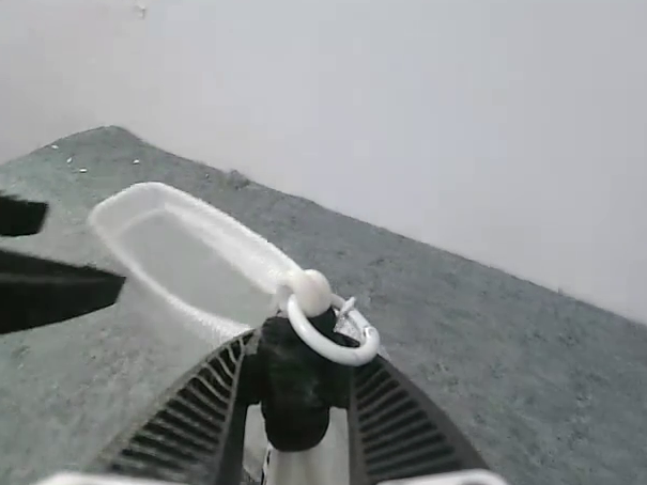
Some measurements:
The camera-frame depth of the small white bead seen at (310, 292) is 120 mm.
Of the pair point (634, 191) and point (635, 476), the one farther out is point (634, 191).
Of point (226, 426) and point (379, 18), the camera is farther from point (379, 18).
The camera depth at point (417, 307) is 432 mm.
